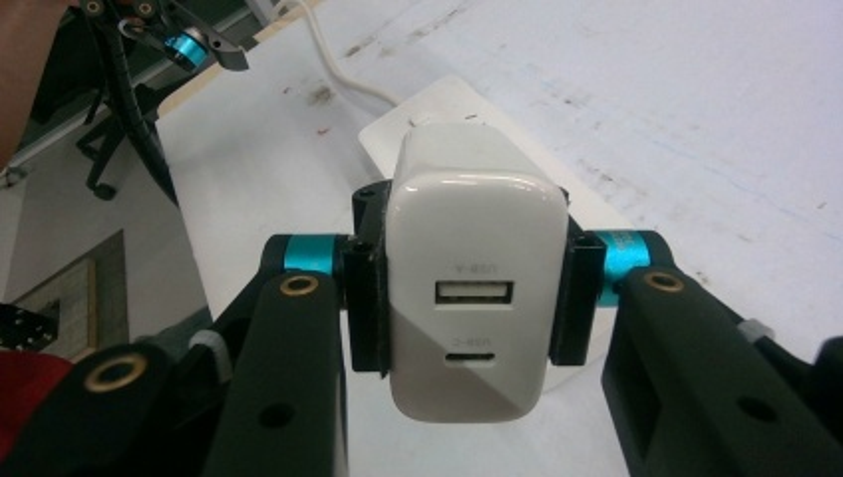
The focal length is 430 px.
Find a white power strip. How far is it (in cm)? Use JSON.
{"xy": [446, 104], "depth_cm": 30.1}
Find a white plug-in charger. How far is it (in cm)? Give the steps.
Position in the image: (476, 225)
Opposite edges: (388, 273), (559, 273)
Apparent size = 559 - 388 = 171 px
Actual size: about 3.3 cm
Depth = focal length * actual size / apparent size = 430 * 3.3 / 171 = 8.3 cm
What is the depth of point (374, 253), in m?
0.08
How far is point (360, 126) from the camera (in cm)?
36.8
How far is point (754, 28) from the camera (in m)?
0.28
